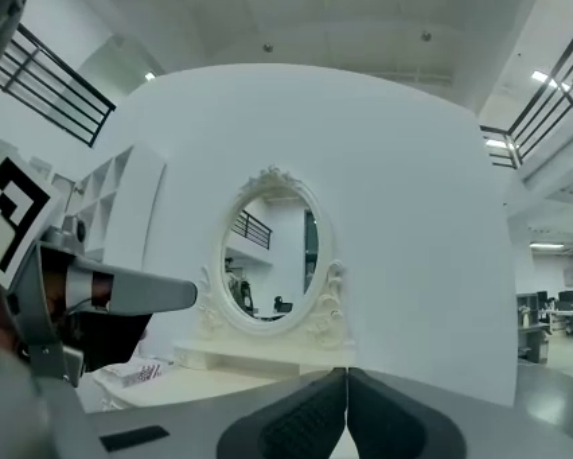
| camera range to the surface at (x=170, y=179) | 1276 millimeters |
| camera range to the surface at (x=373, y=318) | 629 millimeters |
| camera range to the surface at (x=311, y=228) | 833 millimeters |
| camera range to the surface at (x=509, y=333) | 390 millimeters |
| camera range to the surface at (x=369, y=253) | 716 millimeters |
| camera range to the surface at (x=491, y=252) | 530 millimeters |
